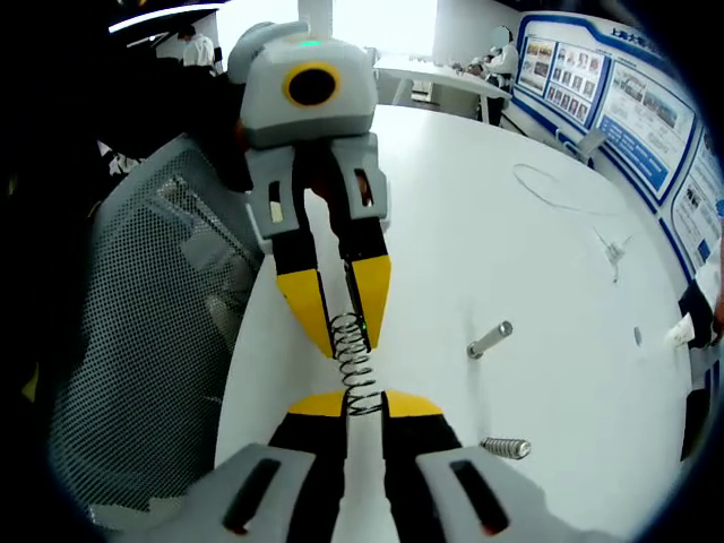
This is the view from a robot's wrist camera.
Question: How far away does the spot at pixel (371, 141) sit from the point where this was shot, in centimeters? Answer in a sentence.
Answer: The depth of the spot at pixel (371, 141) is 12.7 centimeters.

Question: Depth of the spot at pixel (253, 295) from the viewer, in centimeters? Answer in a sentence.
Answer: The range from the camera to the spot at pixel (253, 295) is 22.9 centimeters.

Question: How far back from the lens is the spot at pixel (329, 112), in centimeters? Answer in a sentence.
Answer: Seen from the camera, the spot at pixel (329, 112) lies at a depth of 9.9 centimeters.

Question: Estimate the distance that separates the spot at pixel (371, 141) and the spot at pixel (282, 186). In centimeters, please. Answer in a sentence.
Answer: The vector from the spot at pixel (371, 141) to the spot at pixel (282, 186) has a length of 5.9 centimeters.

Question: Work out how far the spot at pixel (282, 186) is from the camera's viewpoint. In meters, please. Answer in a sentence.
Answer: The depth of the spot at pixel (282, 186) is 0.122 meters.

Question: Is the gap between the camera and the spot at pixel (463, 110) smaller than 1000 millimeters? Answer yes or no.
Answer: no

